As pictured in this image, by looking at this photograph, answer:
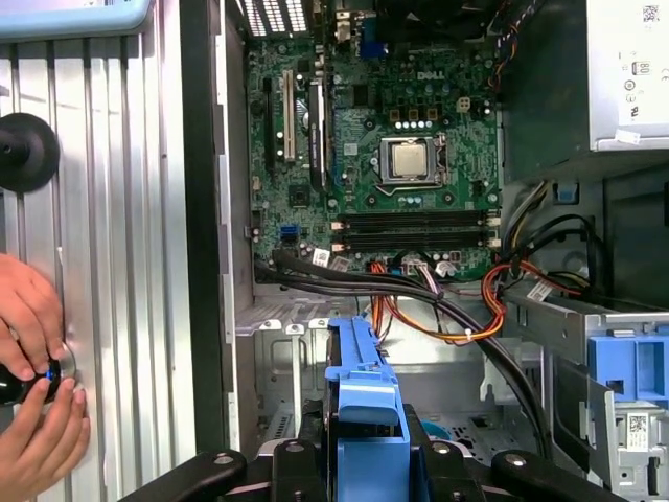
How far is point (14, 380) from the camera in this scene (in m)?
0.390

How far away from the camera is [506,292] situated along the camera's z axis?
0.382 metres

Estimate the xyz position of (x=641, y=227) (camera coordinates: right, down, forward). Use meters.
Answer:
(0.267, -0.025, 0.357)

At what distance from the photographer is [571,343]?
0.278 meters

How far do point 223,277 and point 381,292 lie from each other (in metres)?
0.138

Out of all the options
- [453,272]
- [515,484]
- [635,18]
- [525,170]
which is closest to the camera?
[515,484]

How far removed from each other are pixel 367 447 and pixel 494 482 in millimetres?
33

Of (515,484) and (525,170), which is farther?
(525,170)

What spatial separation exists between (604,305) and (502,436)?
0.154 meters

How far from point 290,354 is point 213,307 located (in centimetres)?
18.6

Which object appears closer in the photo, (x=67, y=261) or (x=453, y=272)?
(x=453, y=272)

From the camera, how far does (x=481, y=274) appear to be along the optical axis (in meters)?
0.405

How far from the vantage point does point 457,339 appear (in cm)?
32.4

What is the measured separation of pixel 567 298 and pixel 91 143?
0.501 meters

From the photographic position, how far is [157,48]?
16.88 inches

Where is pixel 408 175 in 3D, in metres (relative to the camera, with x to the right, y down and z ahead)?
(0.071, -0.079, 0.401)

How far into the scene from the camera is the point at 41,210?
1.439 ft

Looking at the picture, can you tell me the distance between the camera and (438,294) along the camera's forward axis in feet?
1.135

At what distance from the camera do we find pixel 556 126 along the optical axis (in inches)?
11.95

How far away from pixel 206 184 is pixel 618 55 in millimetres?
273

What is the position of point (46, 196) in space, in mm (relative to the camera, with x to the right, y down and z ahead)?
(-309, -64, 438)

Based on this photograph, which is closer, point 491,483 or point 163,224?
point 491,483

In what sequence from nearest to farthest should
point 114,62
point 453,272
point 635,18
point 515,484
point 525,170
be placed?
point 515,484 → point 635,18 → point 525,170 → point 453,272 → point 114,62
